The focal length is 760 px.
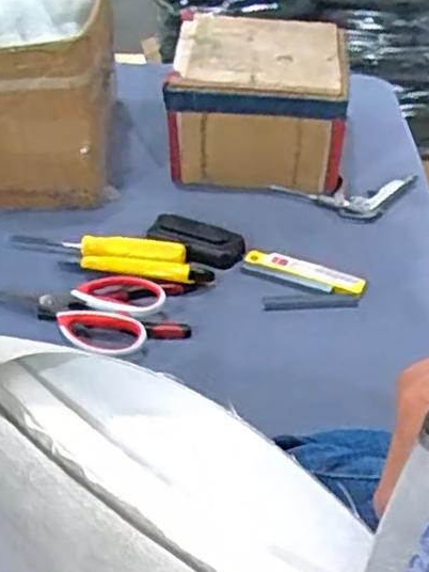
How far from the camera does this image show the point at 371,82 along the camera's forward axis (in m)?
2.17

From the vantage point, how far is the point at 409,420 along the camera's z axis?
30.5 centimetres

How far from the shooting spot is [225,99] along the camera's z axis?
927mm

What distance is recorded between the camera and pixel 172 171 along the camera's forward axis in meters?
0.97

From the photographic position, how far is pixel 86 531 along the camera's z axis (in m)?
0.36

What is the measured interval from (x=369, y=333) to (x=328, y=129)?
0.28 meters

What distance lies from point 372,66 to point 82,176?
1.47 m

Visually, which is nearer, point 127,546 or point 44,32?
point 127,546

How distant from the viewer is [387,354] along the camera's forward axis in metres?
0.74

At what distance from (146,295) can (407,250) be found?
0.30 meters

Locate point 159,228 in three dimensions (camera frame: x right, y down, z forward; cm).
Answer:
(-6.1, -6.2, 87.4)

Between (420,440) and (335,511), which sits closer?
(420,440)

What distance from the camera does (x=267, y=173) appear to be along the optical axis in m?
0.98

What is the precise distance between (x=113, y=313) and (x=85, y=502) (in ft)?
1.34

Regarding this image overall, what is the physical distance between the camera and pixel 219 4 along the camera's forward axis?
2.20 m

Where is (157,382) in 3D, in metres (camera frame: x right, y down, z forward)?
(-0.029, 0.051, 0.395)

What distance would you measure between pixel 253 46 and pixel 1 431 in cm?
73.5

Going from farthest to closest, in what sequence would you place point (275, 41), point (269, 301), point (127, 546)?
1. point (275, 41)
2. point (269, 301)
3. point (127, 546)

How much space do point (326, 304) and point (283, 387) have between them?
0.402 feet

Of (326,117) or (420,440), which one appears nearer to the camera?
(420,440)

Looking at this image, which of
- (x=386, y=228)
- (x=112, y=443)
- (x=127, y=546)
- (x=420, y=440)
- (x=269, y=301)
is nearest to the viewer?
(x=420, y=440)

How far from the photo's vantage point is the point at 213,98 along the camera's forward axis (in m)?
0.92

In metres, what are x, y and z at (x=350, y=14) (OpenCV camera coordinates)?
(0.374, -0.730, 2.163)
